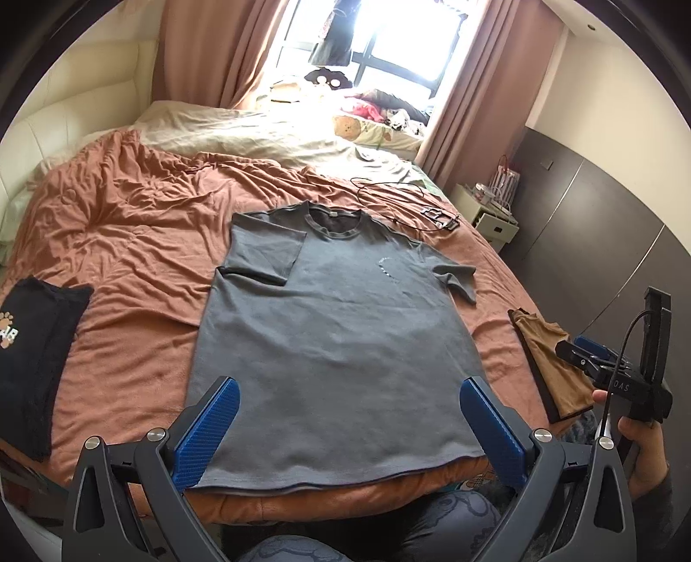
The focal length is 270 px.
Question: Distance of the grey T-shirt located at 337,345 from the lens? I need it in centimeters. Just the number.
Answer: 47.0

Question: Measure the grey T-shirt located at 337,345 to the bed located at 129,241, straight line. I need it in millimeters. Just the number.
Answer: 592

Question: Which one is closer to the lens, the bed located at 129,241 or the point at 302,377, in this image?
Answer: point at 302,377

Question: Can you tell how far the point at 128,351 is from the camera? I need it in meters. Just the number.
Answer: 0.332

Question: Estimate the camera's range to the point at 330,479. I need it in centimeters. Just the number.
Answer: 30.0

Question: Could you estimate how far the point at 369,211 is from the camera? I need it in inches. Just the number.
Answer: 33.3

